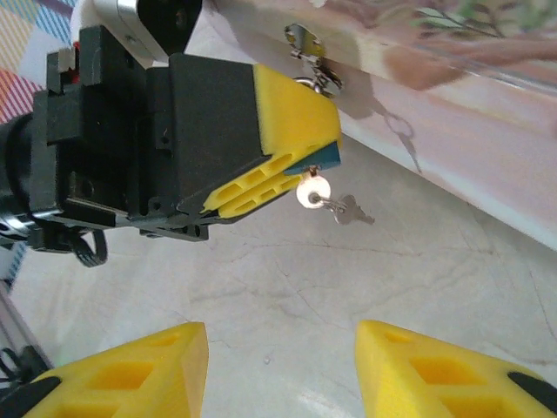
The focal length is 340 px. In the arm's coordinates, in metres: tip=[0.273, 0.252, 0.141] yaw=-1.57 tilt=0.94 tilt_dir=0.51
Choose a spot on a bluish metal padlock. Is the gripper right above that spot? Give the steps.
Bluish metal padlock: pixel (326, 157)
Spot straight below the gripper: (407, 329)
Error right in the image: about 0.002 m
Error up in the image: about 0.068 m
Image right, in the arm's axes = (cos(yaw), sin(yaw)) = (cos(-1.57), sin(-1.57)) = (0.001, -1.000)
Image up, in the arm's axes = (-sin(yaw), cos(yaw)) = (1.000, 0.001)
Move = error right * image right + error up * image up = 0.002 * (0.001, -1.000) + 0.068 * (1.000, 0.001) = (0.068, -0.002) m
New position = tip + move = (0.273, 0.252) + (0.068, -0.002) = (0.341, 0.250) m
Distance to move = sqrt(0.068^2 + (-0.002)^2) = 0.068 m
Lined up (within 0.02 m)? 0.068 >= 0.02, so no
